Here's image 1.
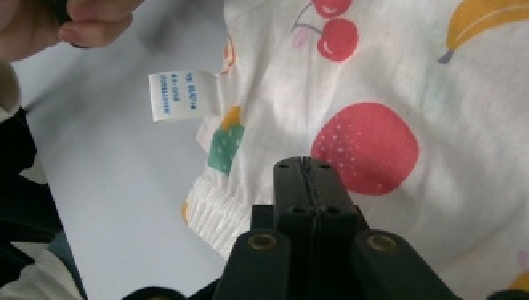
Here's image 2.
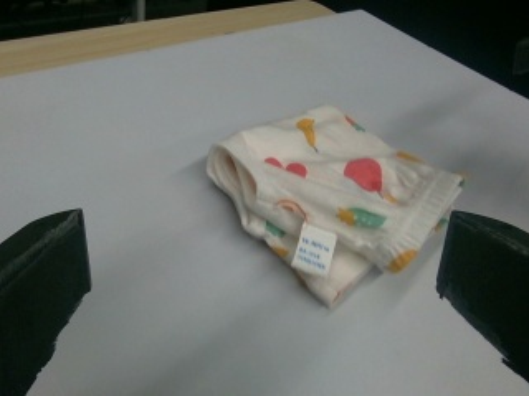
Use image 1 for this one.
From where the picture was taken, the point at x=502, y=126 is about 10.9 cm away.
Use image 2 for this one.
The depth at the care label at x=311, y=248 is 20.3 cm.
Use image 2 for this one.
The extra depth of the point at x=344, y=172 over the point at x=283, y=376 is 8.1 cm.
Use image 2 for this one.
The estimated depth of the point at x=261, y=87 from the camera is 35.5 cm.
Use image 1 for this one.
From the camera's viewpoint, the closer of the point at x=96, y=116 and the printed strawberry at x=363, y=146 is the printed strawberry at x=363, y=146.
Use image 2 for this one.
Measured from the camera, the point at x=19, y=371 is 5.7 cm away.
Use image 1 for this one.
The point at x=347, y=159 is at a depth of 11.9 cm.
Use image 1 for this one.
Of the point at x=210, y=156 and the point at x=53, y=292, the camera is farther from the point at x=53, y=292.
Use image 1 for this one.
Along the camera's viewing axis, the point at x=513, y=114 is 10.7 cm out.
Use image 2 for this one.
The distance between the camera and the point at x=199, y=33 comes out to 45.4 cm.
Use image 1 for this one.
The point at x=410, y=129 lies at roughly 11.9 cm from the camera.
